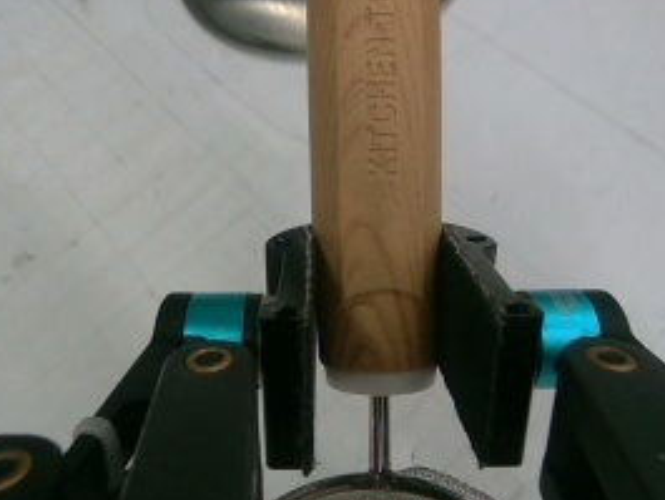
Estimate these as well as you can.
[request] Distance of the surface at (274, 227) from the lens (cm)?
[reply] 21.4 cm.
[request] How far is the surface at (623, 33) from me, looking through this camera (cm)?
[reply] 24.2 cm.
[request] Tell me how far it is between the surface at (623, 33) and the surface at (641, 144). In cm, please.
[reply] 5.9 cm.
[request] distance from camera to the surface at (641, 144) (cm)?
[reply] 21.8 cm.
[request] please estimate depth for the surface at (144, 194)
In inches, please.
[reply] 8.8 in.
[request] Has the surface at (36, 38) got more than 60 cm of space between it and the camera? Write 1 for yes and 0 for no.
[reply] 0
